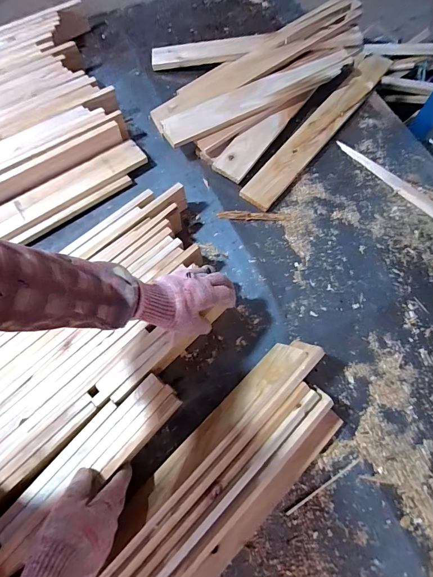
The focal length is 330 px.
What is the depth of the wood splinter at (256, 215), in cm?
66.2
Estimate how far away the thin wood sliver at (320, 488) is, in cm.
50.3
